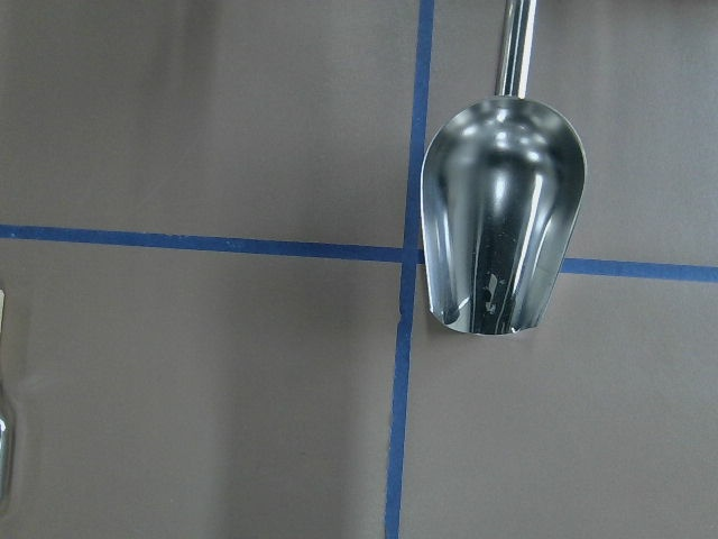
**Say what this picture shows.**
The picture shows a shiny metal scoop on a grey-brown surface marked with crossing blue lines.

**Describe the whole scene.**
A flat grey-brown surface is divided by two blue lines that cross near the middle. A shiny metal scoop lies just right of the crossing, with its handle running off the top of the photo. Part of another shiny object can be seen at the left edge.

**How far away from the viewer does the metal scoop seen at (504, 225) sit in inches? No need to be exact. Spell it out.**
thirteen inches

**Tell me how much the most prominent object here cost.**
I can't tell what it cost from the photo.

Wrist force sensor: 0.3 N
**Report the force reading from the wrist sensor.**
0.3 N

